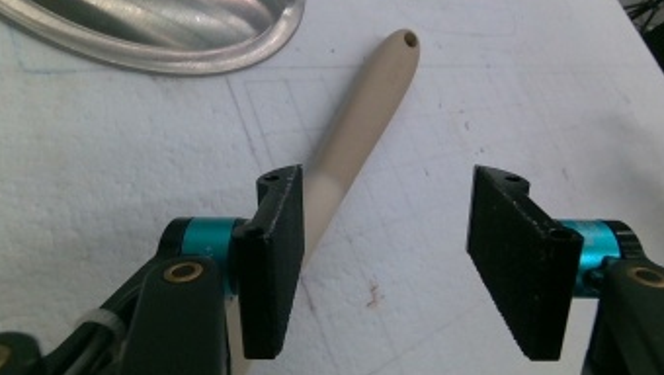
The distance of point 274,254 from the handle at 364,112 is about 12.0 centimetres.
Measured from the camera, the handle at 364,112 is 18.3 centimetres away.
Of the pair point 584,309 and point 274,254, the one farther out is point 584,309.
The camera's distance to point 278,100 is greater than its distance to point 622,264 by 10.9 centimetres.
